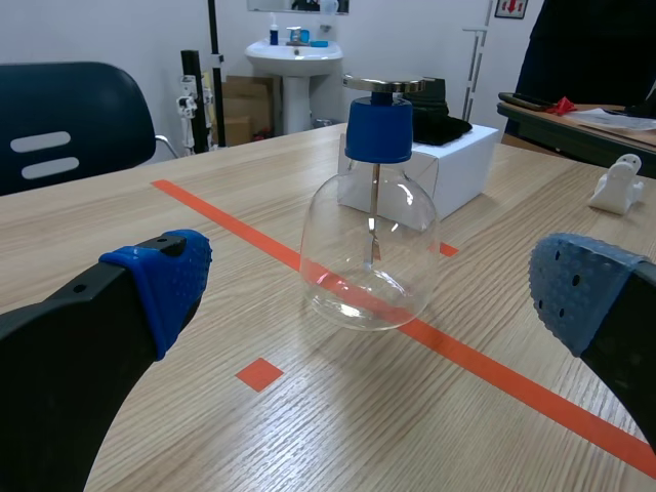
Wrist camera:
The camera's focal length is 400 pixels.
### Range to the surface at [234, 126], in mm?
Roughly 2243 millimeters.

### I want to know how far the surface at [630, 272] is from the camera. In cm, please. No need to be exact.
Roughly 8 centimeters.

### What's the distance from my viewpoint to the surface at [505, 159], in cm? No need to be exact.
Roughly 64 centimeters.

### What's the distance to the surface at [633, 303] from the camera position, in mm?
Roughly 78 millimeters.

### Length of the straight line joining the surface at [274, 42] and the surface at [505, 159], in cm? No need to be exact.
Roughly 224 centimeters.

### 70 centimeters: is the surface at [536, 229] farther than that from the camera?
No.

